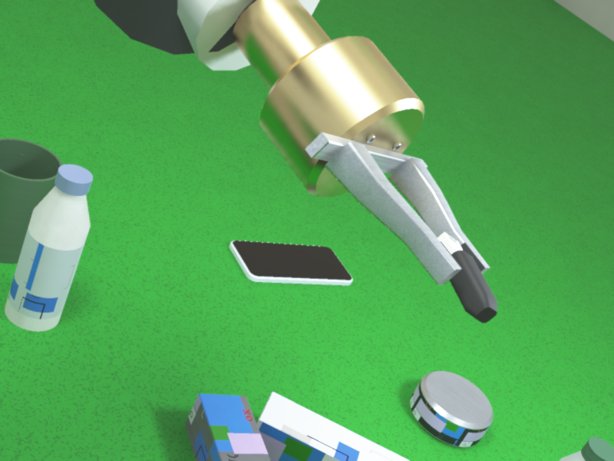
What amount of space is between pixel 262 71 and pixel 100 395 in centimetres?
43.3

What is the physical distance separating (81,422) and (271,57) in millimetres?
430

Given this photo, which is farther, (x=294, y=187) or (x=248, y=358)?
(x=294, y=187)

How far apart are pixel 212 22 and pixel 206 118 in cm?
91.7

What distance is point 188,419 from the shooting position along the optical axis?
79.8 centimetres

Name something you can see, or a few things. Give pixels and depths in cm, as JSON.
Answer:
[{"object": "mug", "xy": [21, 190], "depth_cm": 85.2}, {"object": "plug", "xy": [470, 283], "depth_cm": 41.2}]

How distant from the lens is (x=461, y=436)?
36.20 inches

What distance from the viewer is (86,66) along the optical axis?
1.355 m

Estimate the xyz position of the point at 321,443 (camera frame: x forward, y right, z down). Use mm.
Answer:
(797, 13, 189)

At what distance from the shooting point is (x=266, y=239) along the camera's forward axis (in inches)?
44.72

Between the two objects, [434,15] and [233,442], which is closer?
[233,442]

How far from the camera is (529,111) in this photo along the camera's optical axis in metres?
2.111

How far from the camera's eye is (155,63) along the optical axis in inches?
57.87

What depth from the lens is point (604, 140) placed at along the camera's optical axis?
2.157 meters

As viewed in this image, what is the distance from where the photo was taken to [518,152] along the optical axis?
1.826 meters

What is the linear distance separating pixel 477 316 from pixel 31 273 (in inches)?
19.97

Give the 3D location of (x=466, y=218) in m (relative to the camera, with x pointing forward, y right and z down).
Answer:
(1.440, 0.256, -0.019)

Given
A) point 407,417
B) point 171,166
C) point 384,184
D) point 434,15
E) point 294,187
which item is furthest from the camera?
point 434,15
